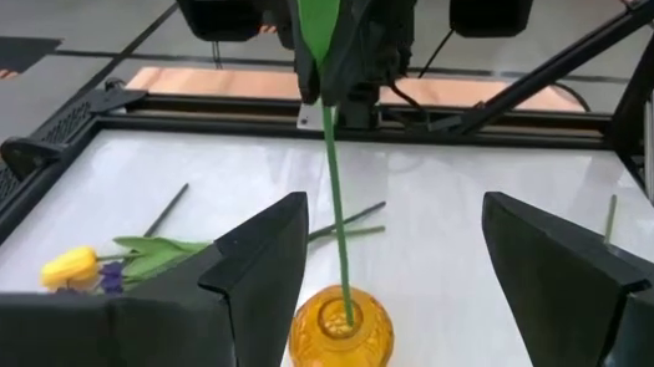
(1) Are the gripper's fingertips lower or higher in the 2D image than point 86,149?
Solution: lower
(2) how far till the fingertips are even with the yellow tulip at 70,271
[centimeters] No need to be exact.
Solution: 21cm
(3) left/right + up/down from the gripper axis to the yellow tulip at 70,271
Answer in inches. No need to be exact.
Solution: 11in to the left, 7in down
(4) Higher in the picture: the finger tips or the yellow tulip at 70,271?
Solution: the finger tips
